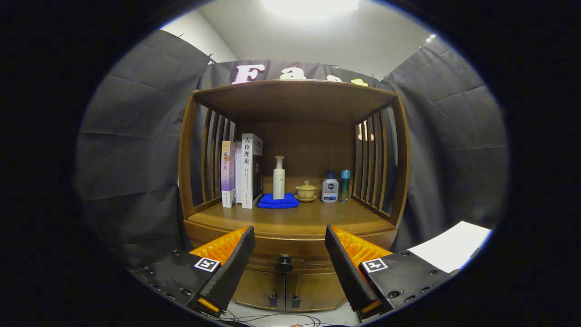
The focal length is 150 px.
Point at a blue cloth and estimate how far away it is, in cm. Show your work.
Position in the image: (289, 202)
Opposite edges: (260, 201), (296, 200)
Size in pixels = √((296 − 260)² + (201 − 200)²) = 36 px
Actual size ≈ 12.0 cm
Depth = focal length × actual size / size in pixels = 150 × 12.0 / 36 = 50.0 cm
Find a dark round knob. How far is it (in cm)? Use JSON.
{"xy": [283, 266], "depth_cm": 24.2}
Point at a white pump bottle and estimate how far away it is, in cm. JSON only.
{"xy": [279, 171], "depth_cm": 52.4}
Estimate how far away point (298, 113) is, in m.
0.491
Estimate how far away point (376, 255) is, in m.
0.077
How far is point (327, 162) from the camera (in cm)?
62.1
